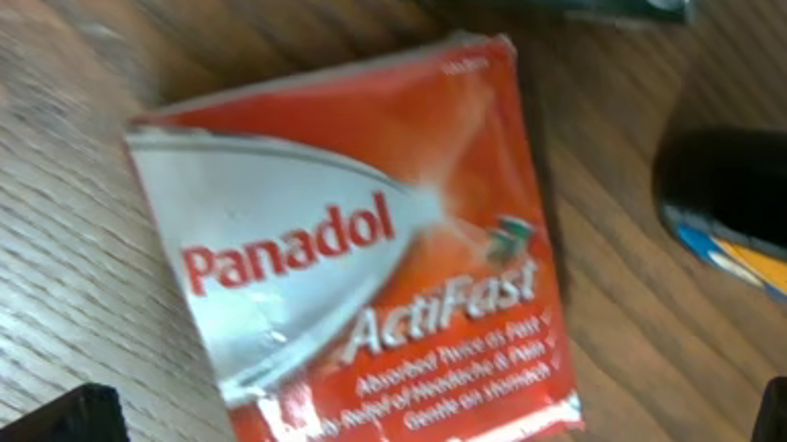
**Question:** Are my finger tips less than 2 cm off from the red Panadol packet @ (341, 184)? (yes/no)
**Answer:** no

